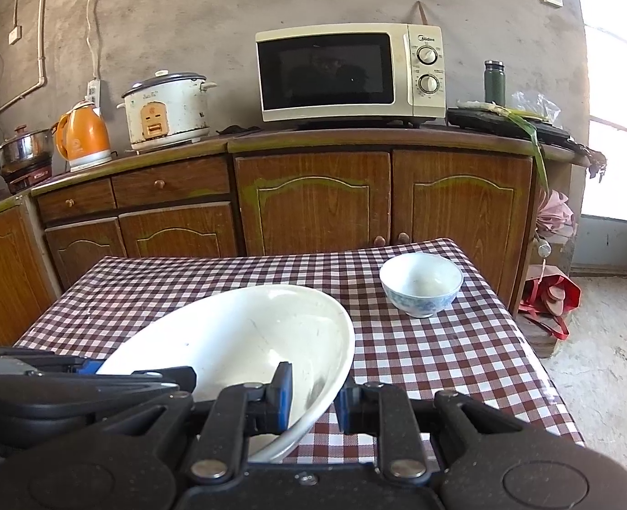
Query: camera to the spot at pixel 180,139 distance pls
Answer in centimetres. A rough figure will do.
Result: 93 centimetres
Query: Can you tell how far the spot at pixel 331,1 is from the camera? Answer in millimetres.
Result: 1001 millimetres
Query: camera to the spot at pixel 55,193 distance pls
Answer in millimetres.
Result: 875 millimetres
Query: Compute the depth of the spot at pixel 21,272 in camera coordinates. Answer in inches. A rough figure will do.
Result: 35 inches
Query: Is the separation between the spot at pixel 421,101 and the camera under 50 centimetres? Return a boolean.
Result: False
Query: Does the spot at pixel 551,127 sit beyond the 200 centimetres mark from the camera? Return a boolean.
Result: False
